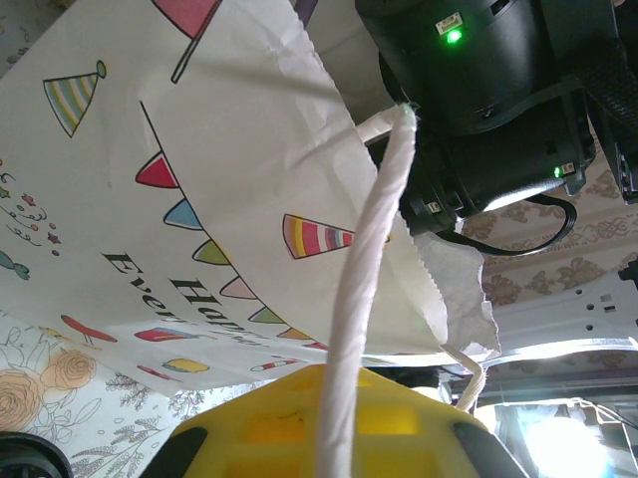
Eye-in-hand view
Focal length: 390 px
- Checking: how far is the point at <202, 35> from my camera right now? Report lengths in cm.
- About 8 centimeters.
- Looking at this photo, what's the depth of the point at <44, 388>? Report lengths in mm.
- 251 millimeters.
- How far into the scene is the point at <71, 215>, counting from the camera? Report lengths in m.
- I'd say 0.12 meters.
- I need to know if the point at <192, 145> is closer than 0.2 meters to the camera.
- yes
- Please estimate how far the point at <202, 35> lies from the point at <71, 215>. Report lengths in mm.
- Roughly 75 millimeters.
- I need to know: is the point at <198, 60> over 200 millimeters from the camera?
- no
